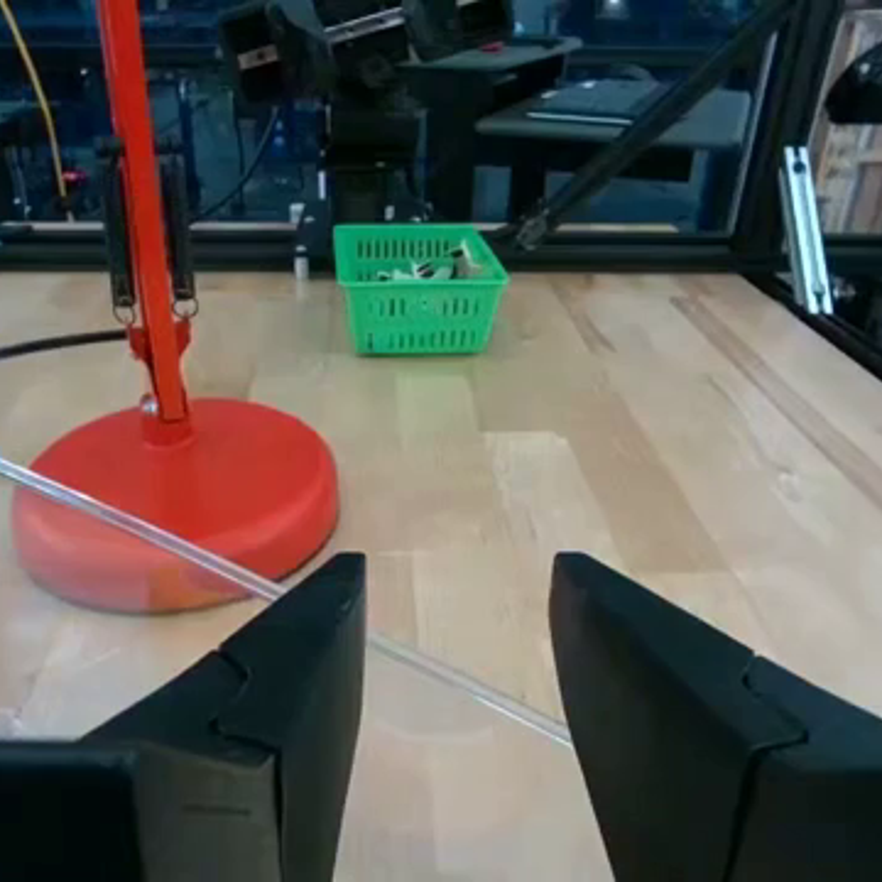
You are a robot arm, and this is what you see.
What is the fingertip distance to the green basket @ 420,317, in centimeters? Round it. Write numbers in words.
forty-five centimetres
